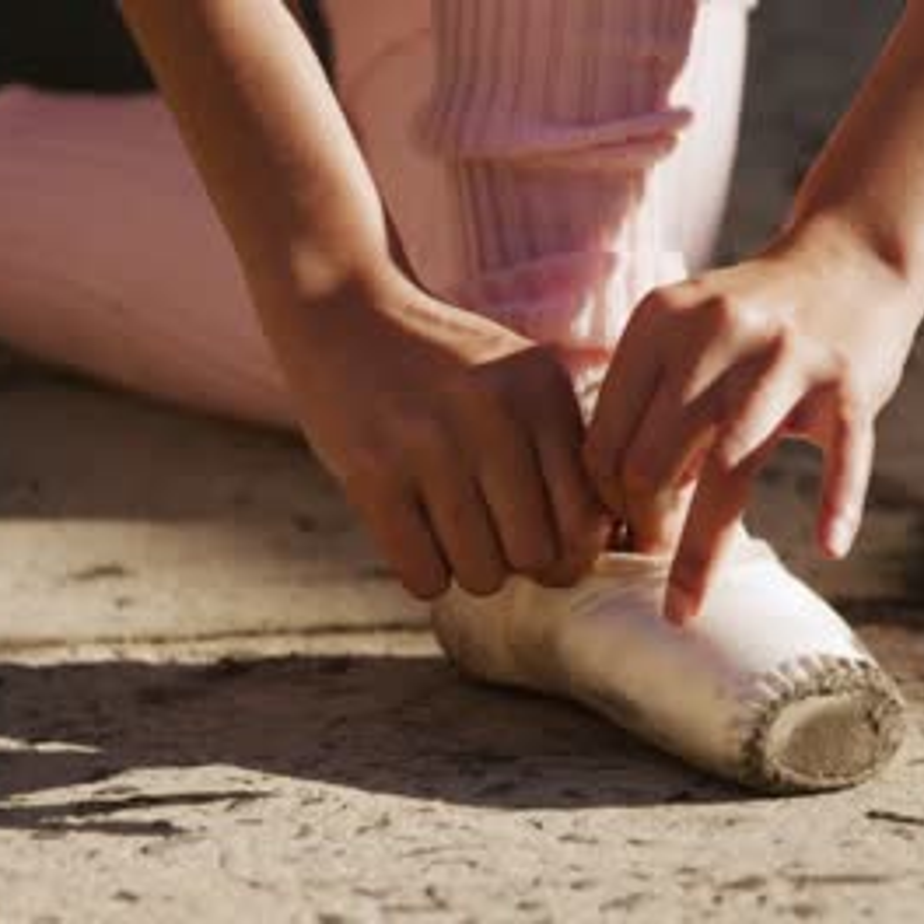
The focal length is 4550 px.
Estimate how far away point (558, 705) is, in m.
1.818
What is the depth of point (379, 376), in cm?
168.2
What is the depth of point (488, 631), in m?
1.811
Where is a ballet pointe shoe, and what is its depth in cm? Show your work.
Position in the image: (694, 673)
Edge pixels: (439, 603), (901, 719)
Span in the image = √((901 - 439)² + (719 - 603)²) = 476 px
True span ≈ 18.0 cm
Depth = focal length · true span / span in the image = 4550 · 18.0 / 476 = 172.1 cm
